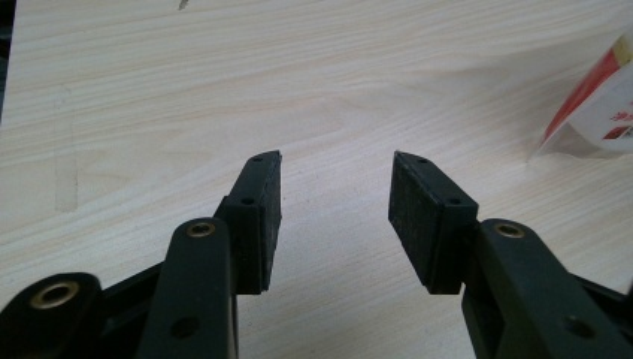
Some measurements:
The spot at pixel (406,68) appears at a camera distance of 21.2 centimeters.
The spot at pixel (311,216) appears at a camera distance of 15.2 centimeters.
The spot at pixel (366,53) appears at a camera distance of 21.8 centimeters.
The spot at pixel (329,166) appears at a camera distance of 16.8 centimeters.
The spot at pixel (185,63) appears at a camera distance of 20.3 centimeters.
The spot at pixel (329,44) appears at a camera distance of 22.1 centimeters.
